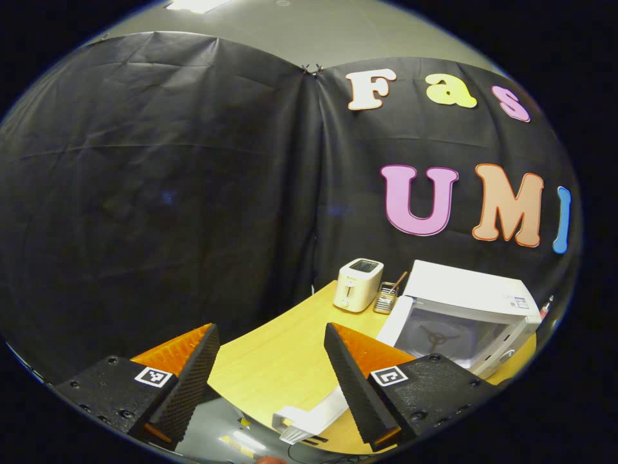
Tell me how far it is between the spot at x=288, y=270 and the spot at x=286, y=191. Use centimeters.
Roughly 38.4 cm in a straight line.
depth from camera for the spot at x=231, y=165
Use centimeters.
Roughly 58.9 cm.
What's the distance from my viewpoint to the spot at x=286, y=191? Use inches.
32.2 in from the camera.
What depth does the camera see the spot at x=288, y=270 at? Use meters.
Somewhere near 0.880 m.
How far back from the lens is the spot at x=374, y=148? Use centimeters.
Somewhere near 78.4 cm.
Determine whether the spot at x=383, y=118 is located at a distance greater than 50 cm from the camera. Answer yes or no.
Yes.
